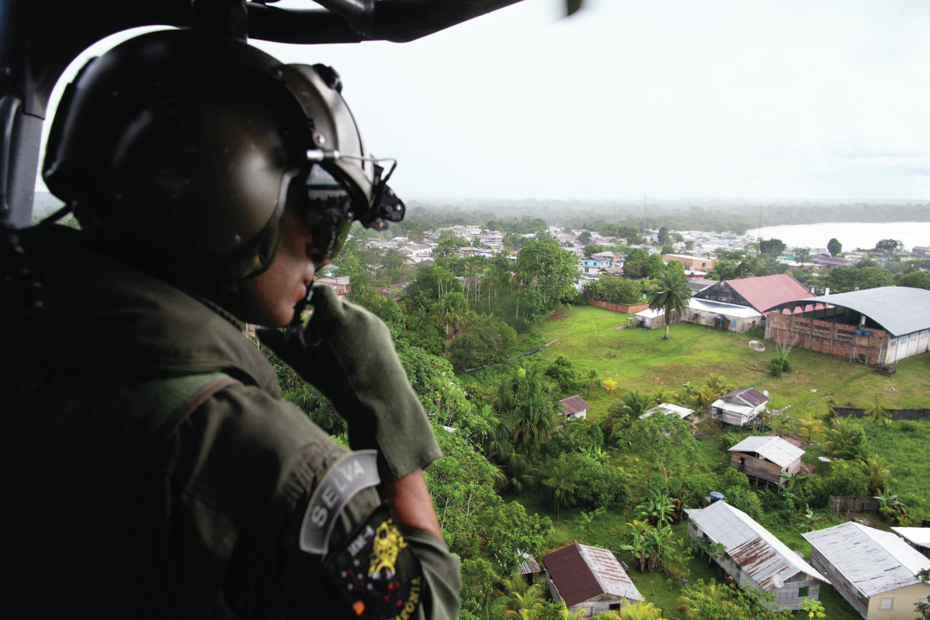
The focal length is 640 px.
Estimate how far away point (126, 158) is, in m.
0.583
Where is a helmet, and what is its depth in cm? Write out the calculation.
Pixel: (210, 155)
Edges: (51, 133), (403, 206)
Size in pixels = √((403 − 51)² + (206 − 133)²) = 359 px
True size ≈ 33.9 cm
Depth = focal length × true size / size in pixels = 640 × 33.9 / 359 = 60.4 cm
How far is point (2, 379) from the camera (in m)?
0.520
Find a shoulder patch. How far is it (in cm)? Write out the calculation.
Pixel: (336, 497)
Edges: (301, 550), (368, 450)
Size in pixels = √((368 − 301)² + (550 − 450)²) = 120 px
True size ≈ 9.7 cm
Depth = focal length × true size / size in pixels = 640 × 9.7 / 120 = 51.7 cm
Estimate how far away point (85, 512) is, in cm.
50.7
